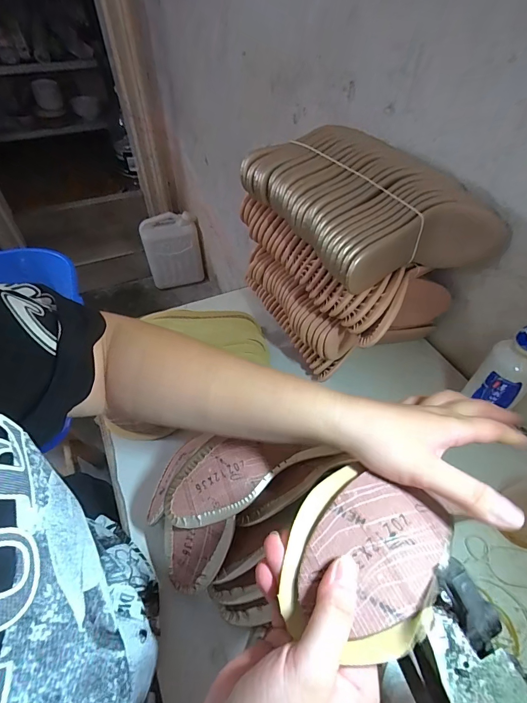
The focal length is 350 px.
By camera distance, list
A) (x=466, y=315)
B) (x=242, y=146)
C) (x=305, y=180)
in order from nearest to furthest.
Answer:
(x=305, y=180) → (x=466, y=315) → (x=242, y=146)

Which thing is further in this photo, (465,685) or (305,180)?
(305,180)

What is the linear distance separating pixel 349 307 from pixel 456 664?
12.24 inches

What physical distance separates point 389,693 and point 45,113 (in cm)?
285.5

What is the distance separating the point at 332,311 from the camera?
1.382 feet

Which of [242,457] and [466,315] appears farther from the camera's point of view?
[466,315]

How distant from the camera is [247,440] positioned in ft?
1.23

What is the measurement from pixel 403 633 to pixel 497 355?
33.2cm

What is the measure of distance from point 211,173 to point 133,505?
1.27 m

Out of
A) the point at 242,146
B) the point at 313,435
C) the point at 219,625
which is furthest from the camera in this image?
the point at 242,146

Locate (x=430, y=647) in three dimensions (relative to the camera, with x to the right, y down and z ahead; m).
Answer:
(0.095, 0.169, 0.193)

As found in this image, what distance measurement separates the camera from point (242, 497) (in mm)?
344

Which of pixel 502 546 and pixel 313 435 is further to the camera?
pixel 502 546

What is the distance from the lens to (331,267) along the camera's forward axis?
15.08 inches

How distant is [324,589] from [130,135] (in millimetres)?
2093

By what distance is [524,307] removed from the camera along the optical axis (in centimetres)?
42.5

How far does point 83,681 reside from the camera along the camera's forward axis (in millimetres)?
196

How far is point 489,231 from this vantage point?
0.42 meters

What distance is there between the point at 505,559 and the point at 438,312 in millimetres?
325

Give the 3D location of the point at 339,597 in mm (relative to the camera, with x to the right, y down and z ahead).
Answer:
(43, 139, 192)

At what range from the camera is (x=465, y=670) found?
0.605 feet

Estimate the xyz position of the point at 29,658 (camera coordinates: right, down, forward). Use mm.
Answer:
(-119, 157, 176)

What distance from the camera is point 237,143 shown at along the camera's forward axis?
108.7cm
